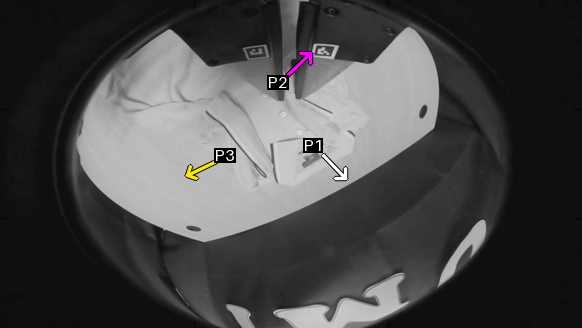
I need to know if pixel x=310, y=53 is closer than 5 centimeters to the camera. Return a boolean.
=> false
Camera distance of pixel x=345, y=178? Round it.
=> 40 centimeters
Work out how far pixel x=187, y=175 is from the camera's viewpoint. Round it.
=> 24 centimeters
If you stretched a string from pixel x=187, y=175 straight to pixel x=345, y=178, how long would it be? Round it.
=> 40 centimeters
